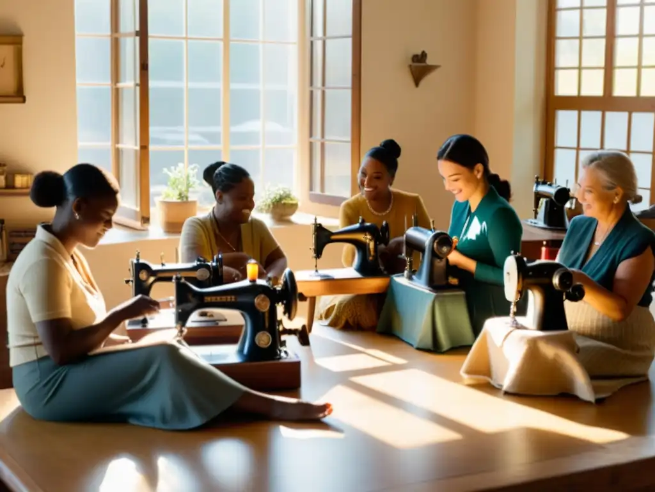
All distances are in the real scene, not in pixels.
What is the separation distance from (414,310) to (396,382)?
1.95 ft

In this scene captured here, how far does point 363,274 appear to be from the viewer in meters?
4.11

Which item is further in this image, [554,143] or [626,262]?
[554,143]

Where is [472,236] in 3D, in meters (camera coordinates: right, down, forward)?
(0.60, -0.04, 3.89)

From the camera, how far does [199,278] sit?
3.44 metres

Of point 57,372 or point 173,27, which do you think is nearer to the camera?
point 57,372

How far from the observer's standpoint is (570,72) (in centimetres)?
673

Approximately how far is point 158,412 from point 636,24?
4756 millimetres

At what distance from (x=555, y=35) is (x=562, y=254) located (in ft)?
12.0

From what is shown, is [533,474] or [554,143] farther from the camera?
[554,143]

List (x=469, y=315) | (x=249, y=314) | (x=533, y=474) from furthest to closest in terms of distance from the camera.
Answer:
1. (x=469, y=315)
2. (x=249, y=314)
3. (x=533, y=474)

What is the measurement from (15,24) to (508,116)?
338 cm

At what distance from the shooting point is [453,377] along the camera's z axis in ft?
10.8

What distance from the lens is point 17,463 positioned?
247 cm

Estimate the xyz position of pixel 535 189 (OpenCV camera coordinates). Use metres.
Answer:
(1.25, -0.34, 5.67)

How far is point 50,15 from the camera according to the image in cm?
575

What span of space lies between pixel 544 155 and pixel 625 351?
386cm

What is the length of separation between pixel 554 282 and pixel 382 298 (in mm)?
1134

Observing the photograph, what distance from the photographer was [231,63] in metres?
6.90

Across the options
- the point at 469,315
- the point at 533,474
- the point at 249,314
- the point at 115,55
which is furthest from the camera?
the point at 115,55

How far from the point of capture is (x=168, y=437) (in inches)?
105

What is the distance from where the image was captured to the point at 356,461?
2486 mm

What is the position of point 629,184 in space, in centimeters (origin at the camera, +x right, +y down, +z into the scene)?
(106, -22, 331)
